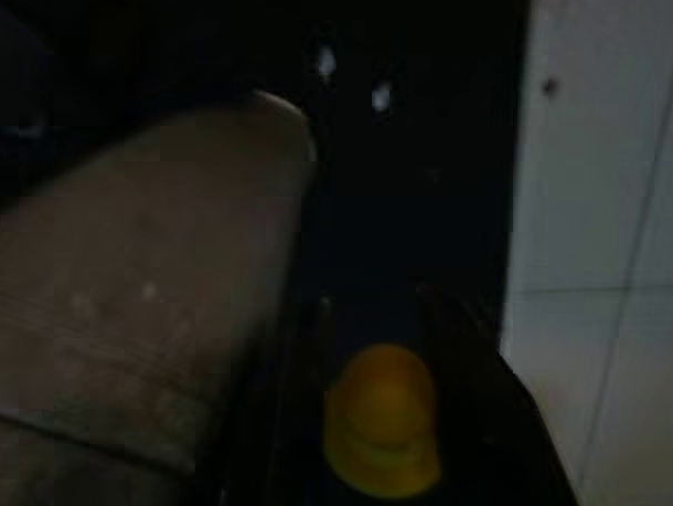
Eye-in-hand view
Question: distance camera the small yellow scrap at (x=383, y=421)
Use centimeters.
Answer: 7.9 cm

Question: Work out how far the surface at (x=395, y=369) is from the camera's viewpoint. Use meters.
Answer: 0.084 m

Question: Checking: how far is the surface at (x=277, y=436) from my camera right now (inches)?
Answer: 2.5 in

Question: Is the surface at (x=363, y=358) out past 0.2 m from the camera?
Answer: No

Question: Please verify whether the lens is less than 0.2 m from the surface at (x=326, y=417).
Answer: Yes

